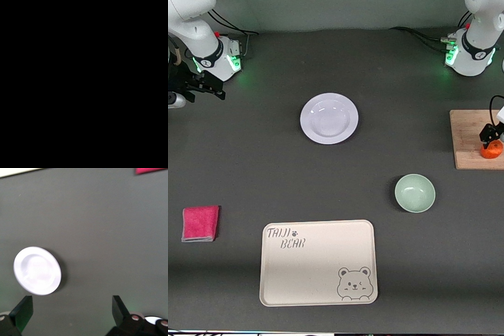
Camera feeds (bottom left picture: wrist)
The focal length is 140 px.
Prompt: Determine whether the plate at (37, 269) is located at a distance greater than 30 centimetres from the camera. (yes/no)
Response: yes

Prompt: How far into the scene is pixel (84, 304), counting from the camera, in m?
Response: The depth is 0.605 metres.

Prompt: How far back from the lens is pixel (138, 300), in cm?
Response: Around 54.9 centimetres.

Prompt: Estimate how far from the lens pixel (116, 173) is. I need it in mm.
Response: 441 millimetres or so.

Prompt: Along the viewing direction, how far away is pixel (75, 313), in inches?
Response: It's 24.8 inches away.

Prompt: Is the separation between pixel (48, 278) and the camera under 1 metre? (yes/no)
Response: yes

